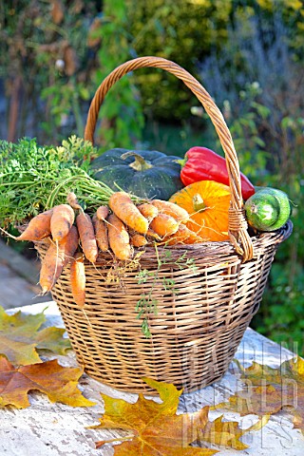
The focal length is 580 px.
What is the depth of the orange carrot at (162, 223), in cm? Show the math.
Edges: (155, 216), (173, 234)
Actual size ≈ 4.7 cm
Size in the image = √((173 - 155)² + (234 - 216)²) = 25 px
Depth = focal length × actual size / size in the image = 580 × 4.7 / 25 = 109.0 cm
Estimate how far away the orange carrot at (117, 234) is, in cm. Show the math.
Edges: (115, 215), (120, 260)
Actual size ≈ 8.3 cm
Size in the image = √((120 - 115)² + (260 - 215)²) = 45 px
Depth = focal length × actual size / size in the image = 580 × 8.3 / 45 = 107.0 cm
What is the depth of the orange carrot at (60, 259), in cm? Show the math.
Edges: (76, 228), (39, 283)
Actual size ≈ 12.1 cm
Size in the image = √((76 - 39)² + (283 - 228)²) = 66 px
Depth = focal length × actual size / size in the image = 580 × 12.1 / 66 = 106.3 cm
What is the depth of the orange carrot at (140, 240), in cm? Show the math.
Edges: (130, 240), (147, 240)
Actual size ≈ 3.2 cm
Size in the image = 147 - 130 = 17 px
Depth = focal length × actual size / size in the image = 580 × 3.2 / 17 = 109.2 cm
